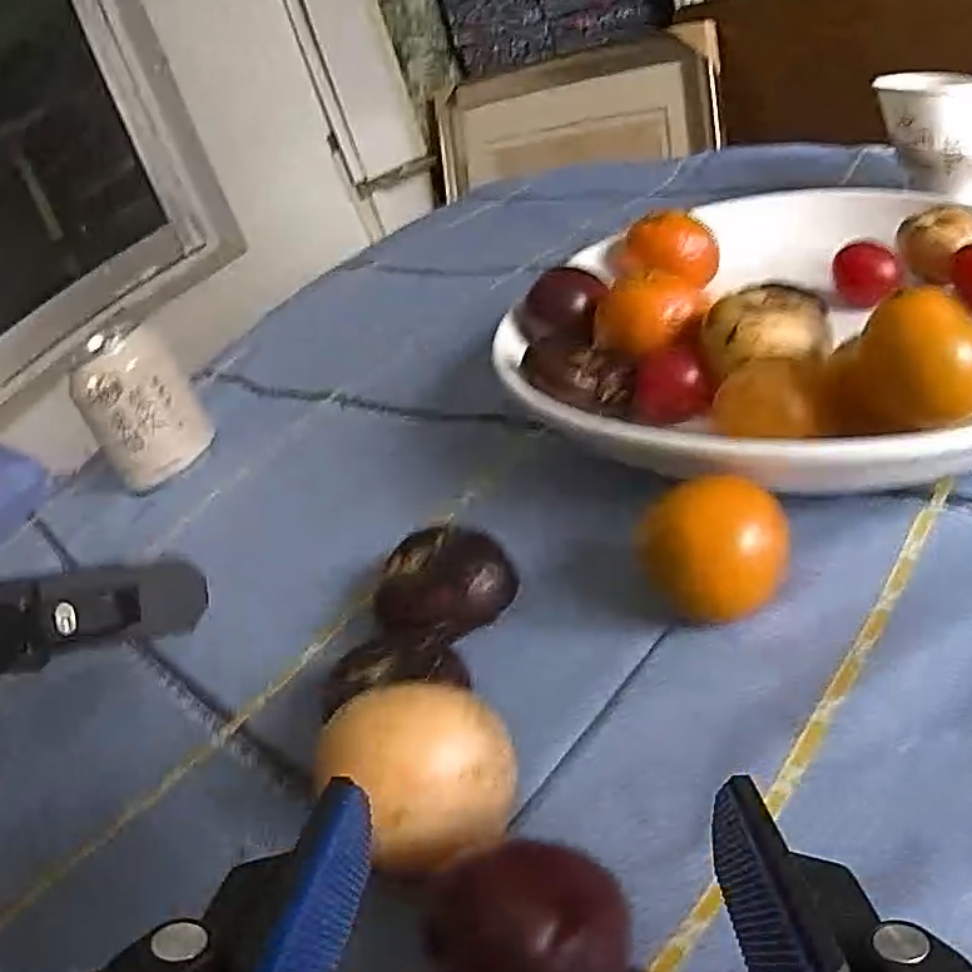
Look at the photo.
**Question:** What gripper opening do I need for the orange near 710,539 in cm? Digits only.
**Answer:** 3.7

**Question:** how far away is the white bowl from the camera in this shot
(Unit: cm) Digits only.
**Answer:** 18.6

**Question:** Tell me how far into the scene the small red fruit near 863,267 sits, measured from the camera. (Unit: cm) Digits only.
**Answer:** 28.4

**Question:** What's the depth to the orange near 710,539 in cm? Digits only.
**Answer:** 18.4

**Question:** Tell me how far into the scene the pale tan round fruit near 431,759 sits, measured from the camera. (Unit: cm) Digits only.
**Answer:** 16.1

